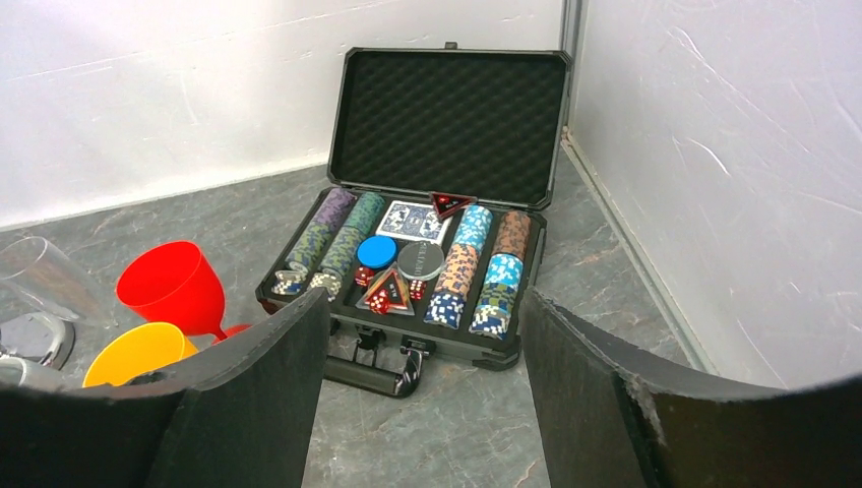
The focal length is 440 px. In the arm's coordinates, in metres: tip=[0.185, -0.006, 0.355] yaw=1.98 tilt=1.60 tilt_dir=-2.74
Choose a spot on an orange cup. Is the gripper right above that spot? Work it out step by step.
Orange cup: pixel (154, 345)
Going straight down, the gripper lands: below the image
Error right in the image ≈ -0.288 m
Error up in the image ≈ 0.111 m
Image right, in the arm's axes = (cos(yaw), sin(yaw)) = (cos(1.98), sin(1.98)) = (-0.398, 0.917)
Image up, in the arm's axes = (-sin(yaw), cos(yaw)) = (-0.917, -0.398)
Move = error right × image right + error up × image up = -0.288 × (-0.398, 0.917) + 0.111 × (-0.917, -0.398) = (0.013, -0.308) m
Target = tip + move = (0.185, -0.006) + (0.013, -0.308) = (0.198, -0.314) m
Length of the move = √(0.013² + (-0.308)²) = 0.308 m
Lined up (within 0.02 m)? 0.308 ≥ 0.02, so no
